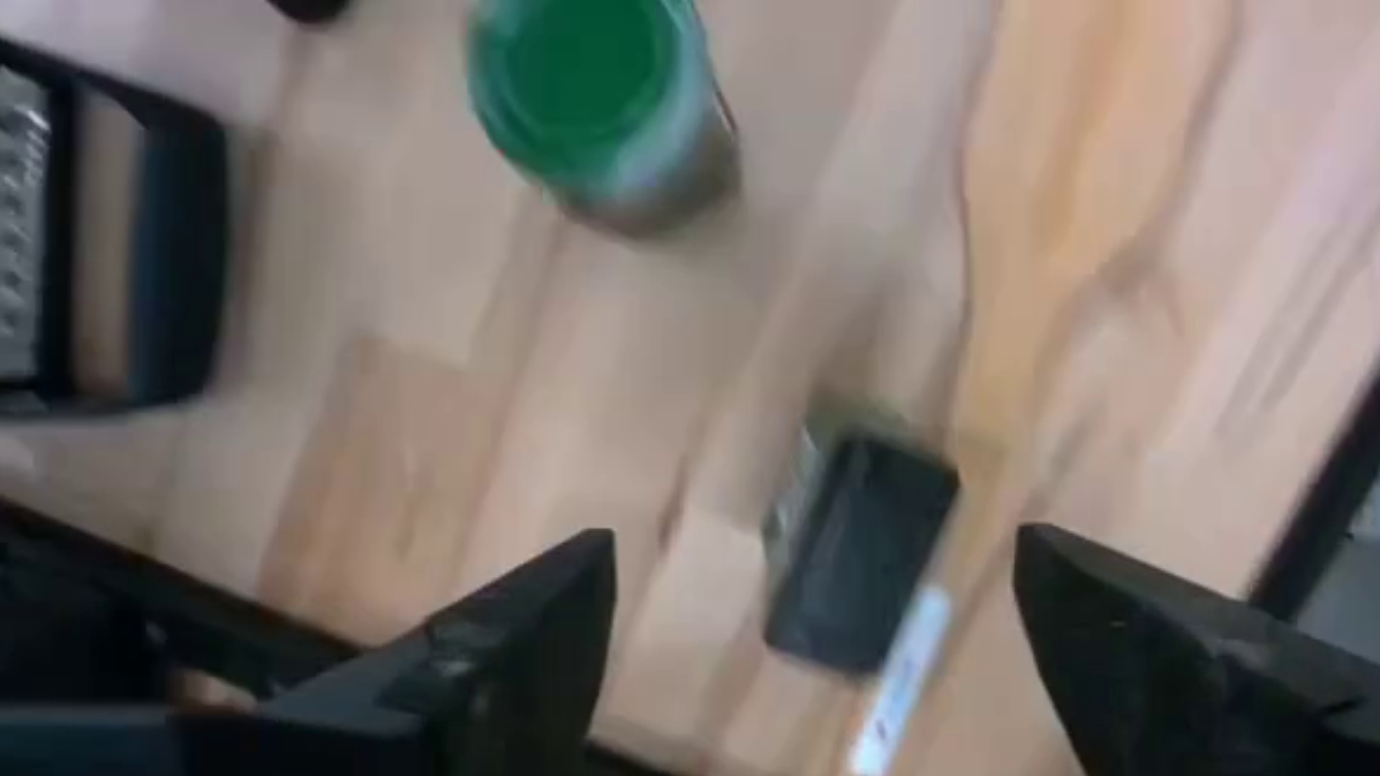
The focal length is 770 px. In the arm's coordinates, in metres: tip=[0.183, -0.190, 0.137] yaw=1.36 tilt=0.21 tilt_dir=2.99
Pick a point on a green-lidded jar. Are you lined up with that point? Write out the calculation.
Green-lidded jar: at (593, 79)
Going straight down, the gripper lands at: (774, 427)
Offset right in the picture ~ -0.036 m
Offset up in the picture ~ 0.076 m
Picture right, in the arm's axes = (cos(yaw), sin(yaw)) = (cos(1.36), sin(1.36)) = (0.209, 0.978)
Picture up, in the arm's axes = (-sin(yaw), cos(yaw)) = (-0.978, 0.209)
Move = offset right * picture right + offset up * picture up = -0.036 * (0.209, 0.978) + 0.076 * (-0.978, 0.209) = (-0.082, -0.019) m
New position = tip + move = (0.183, -0.190) + (-0.082, -0.019) = (0.101, -0.209) m
Length of the move = sqrt((-0.082)**2 + (-0.019)**2) = 0.084 m
Lined up (within 0.02 m)? 0.084 >= 0.02, so no
